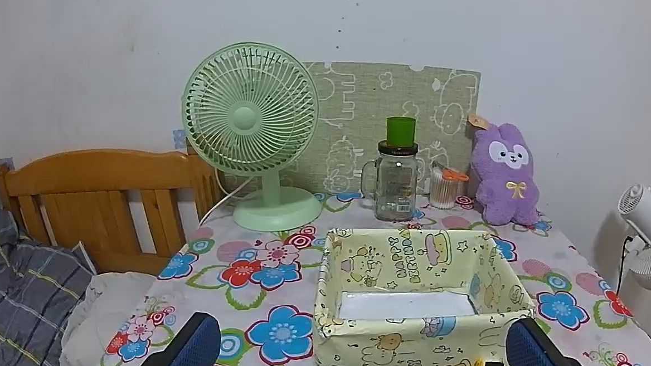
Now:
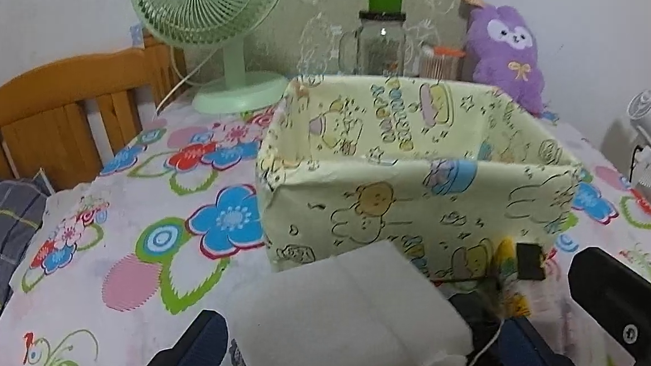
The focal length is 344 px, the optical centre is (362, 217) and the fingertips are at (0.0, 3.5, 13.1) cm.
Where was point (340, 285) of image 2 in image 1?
out of view
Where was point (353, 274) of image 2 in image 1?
out of view
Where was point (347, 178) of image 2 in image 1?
[373, 331]
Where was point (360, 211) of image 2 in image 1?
[380, 347]
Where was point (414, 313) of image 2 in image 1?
out of view
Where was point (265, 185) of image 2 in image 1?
[321, 334]
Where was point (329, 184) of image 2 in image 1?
[361, 334]
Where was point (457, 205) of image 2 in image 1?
[444, 341]
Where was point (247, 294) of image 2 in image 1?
out of view
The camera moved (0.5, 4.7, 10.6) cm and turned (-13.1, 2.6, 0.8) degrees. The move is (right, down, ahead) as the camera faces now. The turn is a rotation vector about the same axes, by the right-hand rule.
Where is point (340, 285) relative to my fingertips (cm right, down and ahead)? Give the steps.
In image 1: out of view, so can't triangulate
Estimated depth ~ 14.4 cm
Right of the camera = (x - centre x) * depth / focal length = (340 - 362) * 14.4 / 344 = -0.9 cm
Down from the camera = (y - centre y) * depth / focal length = (285 - 217) * 14.4 / 344 = 2.8 cm
Offset = (right, down, depth) - fingertips = (-0.9, 2.8, 14.4) - (0.0, 3.5, 13.1) = (-0.9, -0.7, 1.3) cm
Between the fingers? maybe
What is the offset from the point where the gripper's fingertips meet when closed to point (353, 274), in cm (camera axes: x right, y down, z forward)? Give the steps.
In image 1: out of view, so can't triangulate
Estimated depth ~ 14.9 cm
Right of the camera = (x - centre x) * depth / focal length = (353 - 362) * 14.9 / 344 = -0.4 cm
Down from the camera = (y - centre y) * depth / focal length = (274 - 217) * 14.9 / 344 = 2.5 cm
Offset = (right, down, depth) - fingertips = (-0.4, 2.5, 14.9) - (0.0, 3.5, 13.1) = (-0.4, -1.0, 1.8) cm
Between the fingers? no
